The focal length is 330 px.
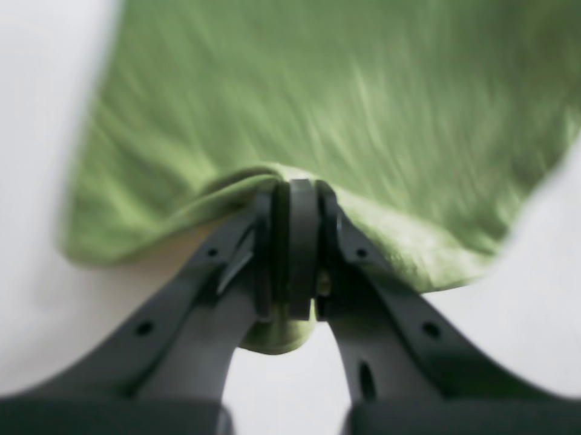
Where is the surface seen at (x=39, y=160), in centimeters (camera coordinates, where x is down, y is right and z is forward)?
(-3.1, -13.5, 17.6)

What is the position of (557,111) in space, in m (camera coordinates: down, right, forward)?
(-0.064, 0.162, 0.197)

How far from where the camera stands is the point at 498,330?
16.9 centimetres

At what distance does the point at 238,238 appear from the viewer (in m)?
0.090

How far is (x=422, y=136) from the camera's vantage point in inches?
7.67

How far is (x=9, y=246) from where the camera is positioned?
0.167m

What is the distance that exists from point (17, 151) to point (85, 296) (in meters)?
0.089

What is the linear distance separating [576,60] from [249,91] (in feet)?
0.671

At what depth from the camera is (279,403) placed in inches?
6.00

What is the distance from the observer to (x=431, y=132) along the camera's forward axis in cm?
19.6

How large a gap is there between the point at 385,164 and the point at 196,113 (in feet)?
0.374

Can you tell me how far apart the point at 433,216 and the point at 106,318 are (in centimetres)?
17.9

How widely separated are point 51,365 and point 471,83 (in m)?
0.278

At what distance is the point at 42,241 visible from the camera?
0.550ft

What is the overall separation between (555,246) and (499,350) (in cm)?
6.8

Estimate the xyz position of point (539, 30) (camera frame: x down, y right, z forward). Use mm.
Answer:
(-119, 159, 207)

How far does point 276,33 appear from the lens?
0.207 meters

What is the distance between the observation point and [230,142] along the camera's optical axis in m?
0.190
